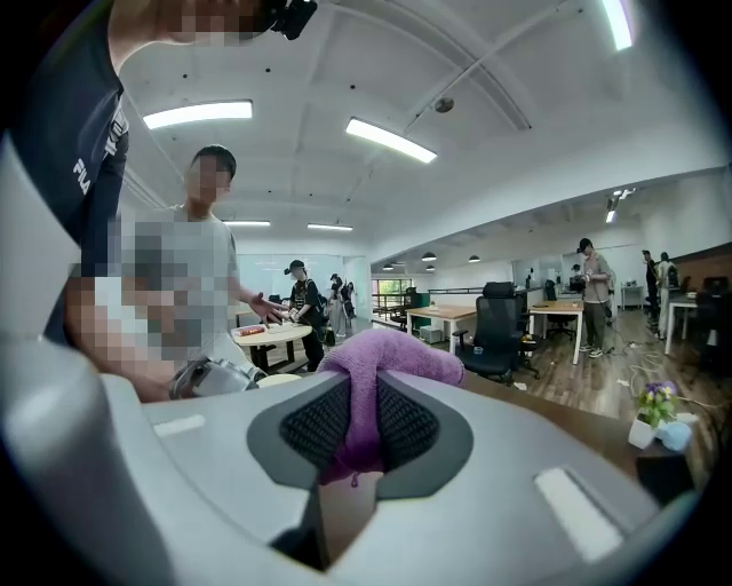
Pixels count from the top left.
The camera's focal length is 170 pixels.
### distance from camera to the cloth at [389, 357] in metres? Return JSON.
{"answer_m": 0.11}

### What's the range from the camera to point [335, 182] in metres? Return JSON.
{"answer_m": 3.70}

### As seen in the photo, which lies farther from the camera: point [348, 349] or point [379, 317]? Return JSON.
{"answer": "point [379, 317]"}

